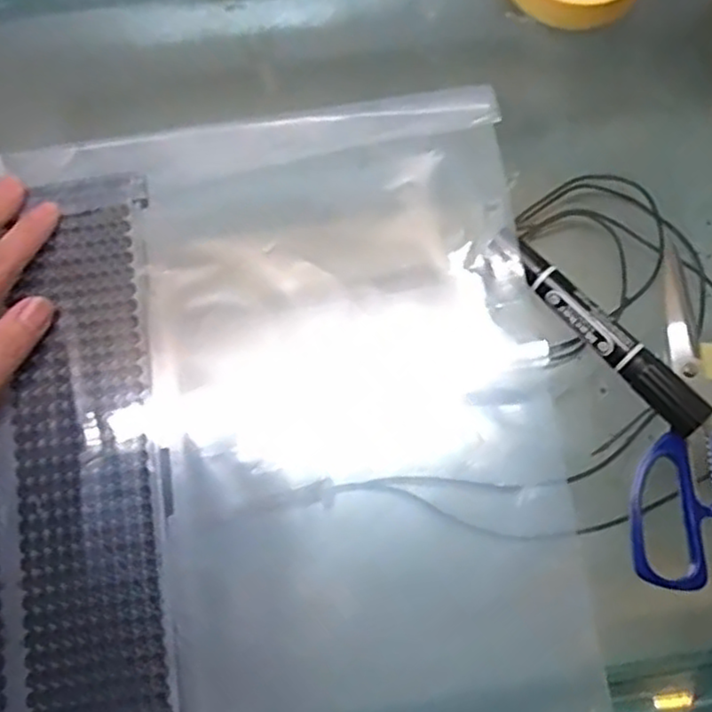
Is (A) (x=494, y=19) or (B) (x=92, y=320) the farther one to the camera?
(A) (x=494, y=19)

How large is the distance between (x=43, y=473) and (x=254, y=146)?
0.666 ft

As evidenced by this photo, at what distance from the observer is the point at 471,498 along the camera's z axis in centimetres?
51.5

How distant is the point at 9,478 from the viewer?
0.377m

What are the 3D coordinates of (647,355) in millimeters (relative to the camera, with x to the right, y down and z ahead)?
(146, 0, 337)

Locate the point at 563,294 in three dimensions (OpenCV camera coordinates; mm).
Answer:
(107, -32, 355)

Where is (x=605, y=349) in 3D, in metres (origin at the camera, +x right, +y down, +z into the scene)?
(0.127, -0.003, 0.344)

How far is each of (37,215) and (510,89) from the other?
0.487 metres

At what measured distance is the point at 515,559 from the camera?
49.3 centimetres

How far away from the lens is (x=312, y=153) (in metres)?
0.389

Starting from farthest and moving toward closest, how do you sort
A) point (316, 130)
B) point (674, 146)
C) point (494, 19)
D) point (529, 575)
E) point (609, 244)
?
1. point (494, 19)
2. point (674, 146)
3. point (609, 244)
4. point (529, 575)
5. point (316, 130)

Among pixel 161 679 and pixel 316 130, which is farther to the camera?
pixel 316 130

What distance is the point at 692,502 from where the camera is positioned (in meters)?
0.332

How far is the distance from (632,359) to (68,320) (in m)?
0.294

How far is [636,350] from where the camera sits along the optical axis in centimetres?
33.8

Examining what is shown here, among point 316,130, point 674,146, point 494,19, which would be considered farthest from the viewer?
point 494,19

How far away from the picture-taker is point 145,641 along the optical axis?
34.8 cm

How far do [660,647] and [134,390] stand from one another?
38.8 centimetres

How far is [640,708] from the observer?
18.10 inches

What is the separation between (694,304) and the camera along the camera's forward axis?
0.537 m

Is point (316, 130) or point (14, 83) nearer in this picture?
point (316, 130)

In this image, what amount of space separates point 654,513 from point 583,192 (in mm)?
250

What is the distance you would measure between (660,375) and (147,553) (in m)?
0.270
